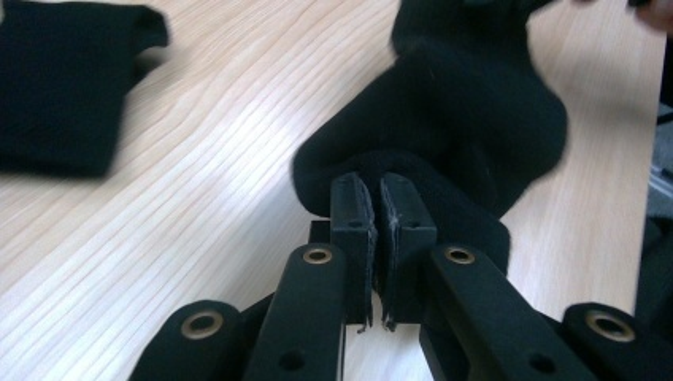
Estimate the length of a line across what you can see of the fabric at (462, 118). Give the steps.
Real span ≈ 7.2 cm
Edges: (365, 89), (562, 149)
Span in the image = sqrt((562 - 365)^2 + (149 - 89)^2) = 206 px
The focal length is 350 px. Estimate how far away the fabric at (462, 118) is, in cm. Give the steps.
Distance from the camera = focal length * real span / span in the image = 350 * 7.2 / 206 = 12.2 cm
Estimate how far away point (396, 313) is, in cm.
8.0
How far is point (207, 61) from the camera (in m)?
0.210
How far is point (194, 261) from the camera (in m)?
0.149
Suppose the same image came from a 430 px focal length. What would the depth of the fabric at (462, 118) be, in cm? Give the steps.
Distance from the camera = focal length * real span / span in the image = 430 * 7.2 / 206 = 15.0 cm
